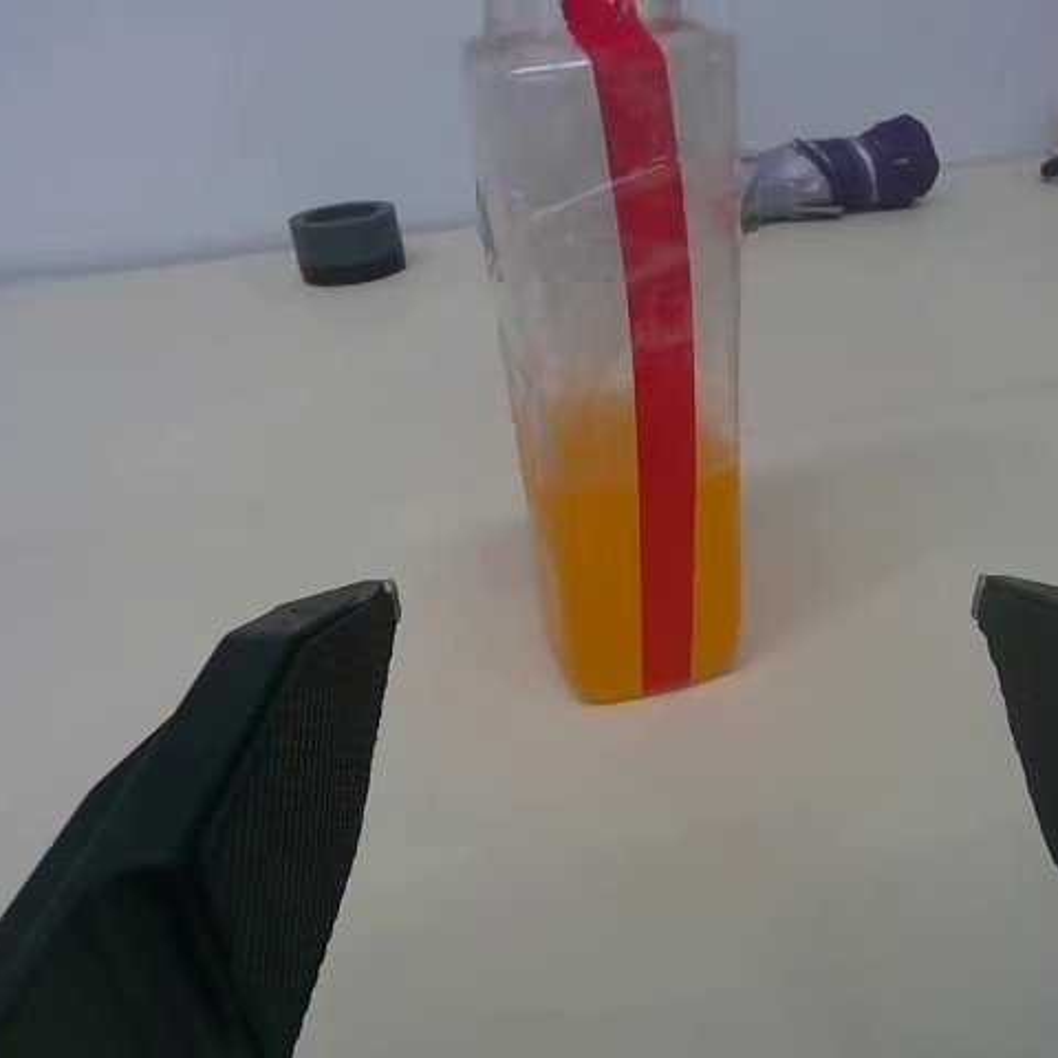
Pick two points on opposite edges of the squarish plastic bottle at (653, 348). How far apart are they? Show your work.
True span ≈ 4.7 cm
Edges: (502, 352), (738, 346)
Apparent span = √((738 − 502)² + (352 − 346)²) = 236 px
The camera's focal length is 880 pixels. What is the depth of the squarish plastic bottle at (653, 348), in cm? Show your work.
Depth = focal length × true span ÷ apparent span = 880 × 4.7 ÷ 236 = 17.5 cm
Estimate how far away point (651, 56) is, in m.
0.144
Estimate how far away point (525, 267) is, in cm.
16.2
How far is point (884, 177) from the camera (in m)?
0.563
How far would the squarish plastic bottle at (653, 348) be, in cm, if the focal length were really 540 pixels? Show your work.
Depth = focal length × true span ÷ apparent span = 540 × 4.7 ÷ 236 = 10.8 cm
